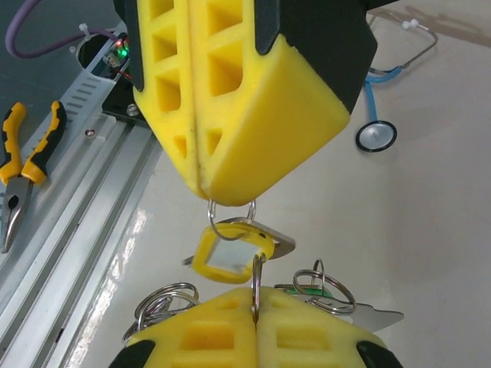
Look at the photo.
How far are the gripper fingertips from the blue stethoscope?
337mm.
